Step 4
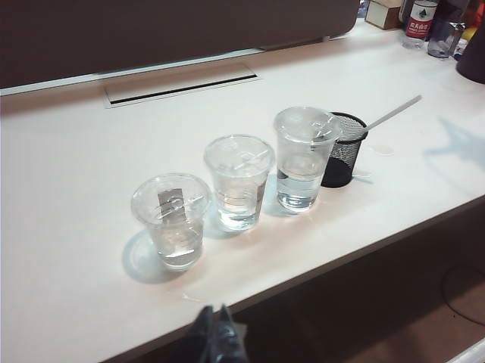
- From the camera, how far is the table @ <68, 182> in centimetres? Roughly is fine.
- 59 cm.
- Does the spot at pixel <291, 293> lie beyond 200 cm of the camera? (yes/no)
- No.
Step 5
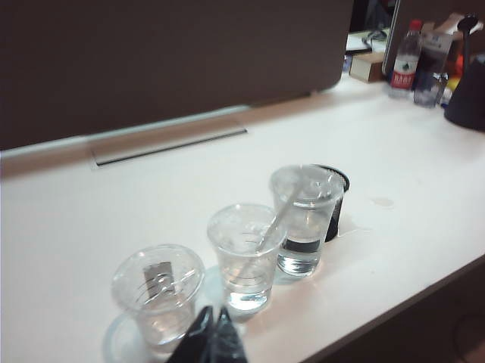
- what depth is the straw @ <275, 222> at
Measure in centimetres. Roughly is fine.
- 42 cm.
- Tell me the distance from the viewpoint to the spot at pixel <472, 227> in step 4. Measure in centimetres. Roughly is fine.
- 150 cm.
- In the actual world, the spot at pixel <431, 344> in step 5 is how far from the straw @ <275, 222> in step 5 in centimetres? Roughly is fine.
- 109 cm.
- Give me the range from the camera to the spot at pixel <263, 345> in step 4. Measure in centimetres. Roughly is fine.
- 111 cm.
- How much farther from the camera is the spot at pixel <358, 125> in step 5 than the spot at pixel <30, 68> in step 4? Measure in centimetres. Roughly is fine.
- 16 cm.
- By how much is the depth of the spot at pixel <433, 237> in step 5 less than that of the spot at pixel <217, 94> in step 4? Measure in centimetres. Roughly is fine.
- 26 cm.
